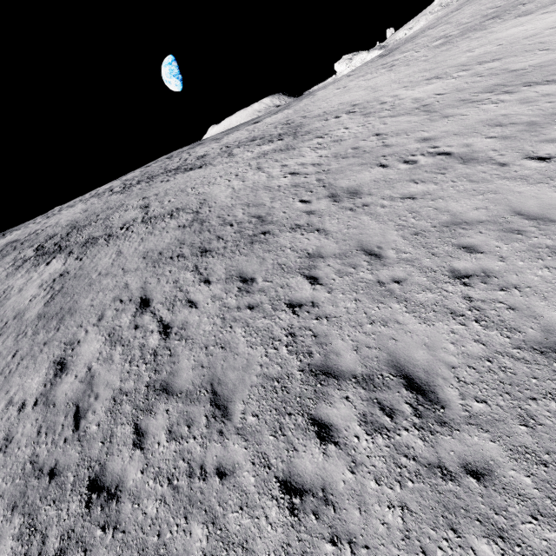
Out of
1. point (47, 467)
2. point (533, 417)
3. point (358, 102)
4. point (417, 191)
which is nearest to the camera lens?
point (533, 417)

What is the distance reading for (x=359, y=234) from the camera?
9.19m

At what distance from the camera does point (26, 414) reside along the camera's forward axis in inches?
308

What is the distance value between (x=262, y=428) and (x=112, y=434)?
3.75 m

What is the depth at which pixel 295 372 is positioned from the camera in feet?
20.5

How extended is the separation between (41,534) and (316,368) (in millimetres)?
6131

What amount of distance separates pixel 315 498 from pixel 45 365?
9747 mm

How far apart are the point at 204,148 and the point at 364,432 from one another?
1780 inches

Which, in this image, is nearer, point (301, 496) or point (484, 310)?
point (301, 496)

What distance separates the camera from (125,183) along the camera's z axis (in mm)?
43219

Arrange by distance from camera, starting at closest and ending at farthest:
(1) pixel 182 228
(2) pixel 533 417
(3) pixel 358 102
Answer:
(2) pixel 533 417
(1) pixel 182 228
(3) pixel 358 102

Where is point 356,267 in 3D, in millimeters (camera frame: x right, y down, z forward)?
(2298, -317, 8125)

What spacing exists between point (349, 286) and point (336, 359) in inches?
89.4

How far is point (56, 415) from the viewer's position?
7449 mm

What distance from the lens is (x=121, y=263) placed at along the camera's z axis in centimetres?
1409

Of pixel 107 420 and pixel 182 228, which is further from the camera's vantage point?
pixel 182 228

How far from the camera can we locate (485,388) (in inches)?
192

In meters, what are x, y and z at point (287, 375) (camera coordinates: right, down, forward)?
(0.21, 2.20, 6.26)

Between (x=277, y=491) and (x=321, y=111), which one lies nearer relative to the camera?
(x=277, y=491)

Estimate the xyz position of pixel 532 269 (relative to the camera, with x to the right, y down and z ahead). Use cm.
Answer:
(568, -18, 622)

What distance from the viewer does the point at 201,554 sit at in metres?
4.36

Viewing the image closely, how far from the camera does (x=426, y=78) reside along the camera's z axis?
18547mm

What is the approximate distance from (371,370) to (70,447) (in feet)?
23.5
